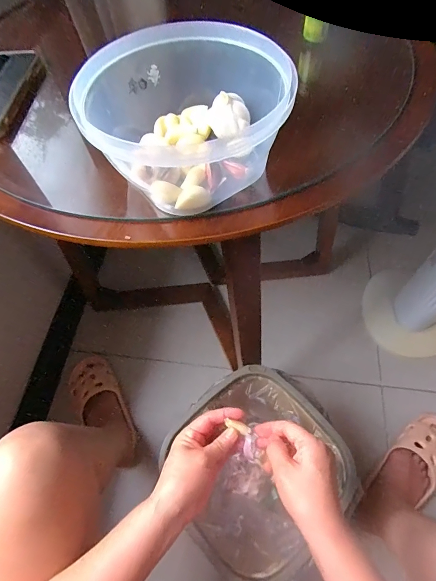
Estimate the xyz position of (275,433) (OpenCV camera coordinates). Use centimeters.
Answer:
(6.2, 15.7, 36.4)

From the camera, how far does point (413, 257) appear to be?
2.731 ft

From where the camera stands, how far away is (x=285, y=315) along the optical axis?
0.87m

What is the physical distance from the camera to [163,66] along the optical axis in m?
0.30

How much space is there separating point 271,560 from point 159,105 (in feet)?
1.82

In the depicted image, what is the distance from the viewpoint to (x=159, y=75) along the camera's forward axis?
30.1 cm

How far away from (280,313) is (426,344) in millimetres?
345

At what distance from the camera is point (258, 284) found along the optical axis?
0.89 meters

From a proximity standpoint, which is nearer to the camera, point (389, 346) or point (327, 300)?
point (389, 346)

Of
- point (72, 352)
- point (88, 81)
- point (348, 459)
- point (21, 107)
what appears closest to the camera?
point (88, 81)

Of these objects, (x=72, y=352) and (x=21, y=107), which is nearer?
(x=21, y=107)

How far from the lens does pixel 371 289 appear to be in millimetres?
871

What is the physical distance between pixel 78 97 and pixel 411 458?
81.1cm

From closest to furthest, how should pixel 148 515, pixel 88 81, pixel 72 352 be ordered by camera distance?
pixel 88 81 < pixel 148 515 < pixel 72 352

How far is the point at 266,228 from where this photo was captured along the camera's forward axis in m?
0.27

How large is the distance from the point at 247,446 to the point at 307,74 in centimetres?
45.5

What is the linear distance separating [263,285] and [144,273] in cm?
33.5

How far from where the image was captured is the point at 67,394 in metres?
0.78

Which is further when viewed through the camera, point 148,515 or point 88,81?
point 148,515

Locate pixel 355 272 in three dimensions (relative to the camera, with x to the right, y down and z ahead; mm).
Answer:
(374, -50, 908)

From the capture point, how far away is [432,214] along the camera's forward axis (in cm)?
78.6

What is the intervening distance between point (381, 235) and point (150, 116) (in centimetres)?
74.9

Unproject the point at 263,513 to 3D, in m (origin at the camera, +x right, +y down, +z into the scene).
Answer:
(0.064, 0.312, 0.467)
